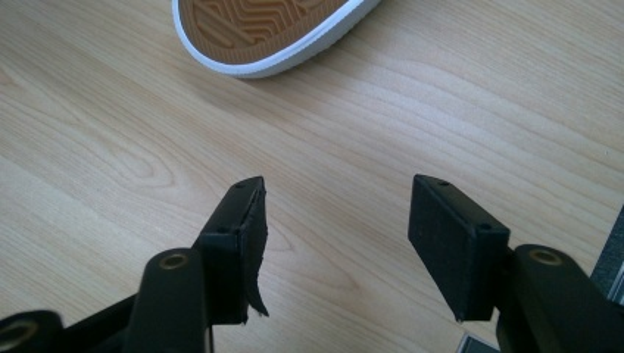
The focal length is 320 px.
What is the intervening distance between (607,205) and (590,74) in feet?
0.24

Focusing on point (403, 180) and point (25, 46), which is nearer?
point (403, 180)

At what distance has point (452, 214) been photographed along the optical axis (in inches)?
3.08

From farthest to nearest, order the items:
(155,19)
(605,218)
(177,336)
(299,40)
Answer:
(155,19) → (605,218) → (299,40) → (177,336)

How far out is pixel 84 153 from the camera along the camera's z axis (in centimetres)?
18.4

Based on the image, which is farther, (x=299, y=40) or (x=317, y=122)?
(x=317, y=122)

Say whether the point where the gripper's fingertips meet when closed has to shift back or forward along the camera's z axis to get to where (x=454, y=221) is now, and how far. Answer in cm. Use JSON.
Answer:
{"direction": "back", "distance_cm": 3.5}

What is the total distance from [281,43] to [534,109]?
0.14m

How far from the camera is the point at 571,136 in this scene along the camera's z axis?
172mm

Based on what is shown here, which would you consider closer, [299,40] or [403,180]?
[299,40]

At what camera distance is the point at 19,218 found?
181 mm

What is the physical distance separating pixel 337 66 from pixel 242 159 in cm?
7.6

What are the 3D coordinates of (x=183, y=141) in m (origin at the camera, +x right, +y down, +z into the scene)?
(-0.073, -0.020, 0.182)

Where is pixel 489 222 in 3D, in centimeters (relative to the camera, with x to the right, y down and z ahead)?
(4.1, 1.1, 7.3)

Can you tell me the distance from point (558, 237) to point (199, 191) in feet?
0.64

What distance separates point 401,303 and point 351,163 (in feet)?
0.26

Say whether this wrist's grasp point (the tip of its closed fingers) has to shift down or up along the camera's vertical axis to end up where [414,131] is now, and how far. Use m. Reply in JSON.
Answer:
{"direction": "up", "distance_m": 0.031}

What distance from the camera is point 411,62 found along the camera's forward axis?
0.18 metres

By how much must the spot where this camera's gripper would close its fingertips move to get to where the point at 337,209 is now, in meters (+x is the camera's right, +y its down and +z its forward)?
(0.005, 0.012, 0.061)

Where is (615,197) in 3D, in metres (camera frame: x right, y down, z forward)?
(0.160, 0.011, 0.167)

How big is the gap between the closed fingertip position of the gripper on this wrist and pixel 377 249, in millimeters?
71

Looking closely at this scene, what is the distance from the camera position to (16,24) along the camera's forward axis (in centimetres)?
19.6

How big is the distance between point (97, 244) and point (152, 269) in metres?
0.14

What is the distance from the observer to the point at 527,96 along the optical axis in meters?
0.18

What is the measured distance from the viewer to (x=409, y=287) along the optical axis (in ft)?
0.55

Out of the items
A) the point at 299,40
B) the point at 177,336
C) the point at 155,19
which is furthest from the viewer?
the point at 155,19

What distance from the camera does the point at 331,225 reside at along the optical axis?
173mm
